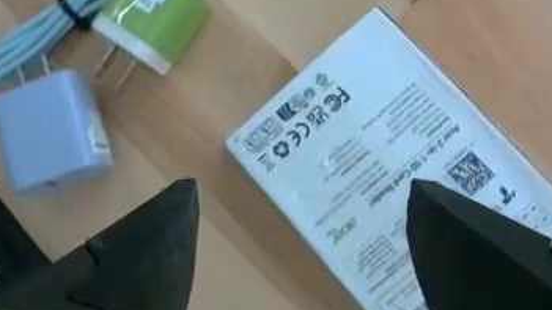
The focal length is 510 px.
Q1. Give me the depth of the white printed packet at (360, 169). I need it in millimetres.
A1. Roughly 202 millimetres.

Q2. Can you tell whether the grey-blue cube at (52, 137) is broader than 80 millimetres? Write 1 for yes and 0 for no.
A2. 0

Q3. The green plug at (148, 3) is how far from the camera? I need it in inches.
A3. Roughly 8.2 inches.

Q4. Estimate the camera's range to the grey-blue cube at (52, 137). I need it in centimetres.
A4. Roughly 21.2 centimetres.

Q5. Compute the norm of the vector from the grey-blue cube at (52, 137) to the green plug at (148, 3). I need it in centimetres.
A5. Roughly 6.8 centimetres.

